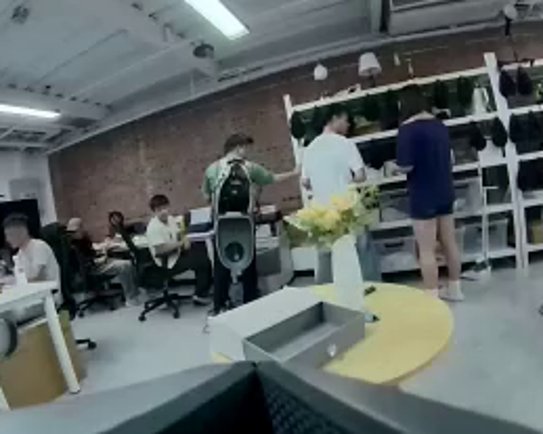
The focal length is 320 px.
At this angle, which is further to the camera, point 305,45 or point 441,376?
point 305,45

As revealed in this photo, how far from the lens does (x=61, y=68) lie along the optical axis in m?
2.987

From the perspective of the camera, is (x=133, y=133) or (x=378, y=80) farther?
(x=133, y=133)

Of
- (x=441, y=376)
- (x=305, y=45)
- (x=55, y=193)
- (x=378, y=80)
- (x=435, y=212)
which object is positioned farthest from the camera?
(x=55, y=193)

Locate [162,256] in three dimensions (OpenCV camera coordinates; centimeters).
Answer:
(-112.8, 41.6, 315.7)

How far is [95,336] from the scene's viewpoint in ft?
9.061

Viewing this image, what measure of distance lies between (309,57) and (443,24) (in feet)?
5.092

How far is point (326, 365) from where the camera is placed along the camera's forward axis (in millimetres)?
567

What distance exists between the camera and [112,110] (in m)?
4.541

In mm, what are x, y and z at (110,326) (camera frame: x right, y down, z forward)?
(-1713, 1173, 3049)

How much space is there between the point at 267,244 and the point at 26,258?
226.2cm

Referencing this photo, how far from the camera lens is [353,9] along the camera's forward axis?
306.2 cm

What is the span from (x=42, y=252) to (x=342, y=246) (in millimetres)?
2444

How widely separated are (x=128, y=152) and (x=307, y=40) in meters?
3.046

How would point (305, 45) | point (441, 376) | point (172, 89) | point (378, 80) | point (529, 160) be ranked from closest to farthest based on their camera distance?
point (441, 376) → point (529, 160) → point (378, 80) → point (305, 45) → point (172, 89)

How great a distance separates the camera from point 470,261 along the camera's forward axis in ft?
8.531

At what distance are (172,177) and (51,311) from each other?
2.868 meters

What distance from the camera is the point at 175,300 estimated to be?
3413 mm

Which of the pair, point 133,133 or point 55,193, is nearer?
point 133,133

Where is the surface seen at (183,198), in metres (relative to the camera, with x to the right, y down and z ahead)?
(-1.222, -0.263, 4.288)

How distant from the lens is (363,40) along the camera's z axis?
3.215 meters

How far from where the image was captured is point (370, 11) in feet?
9.552

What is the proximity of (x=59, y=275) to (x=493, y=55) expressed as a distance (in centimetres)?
426.3
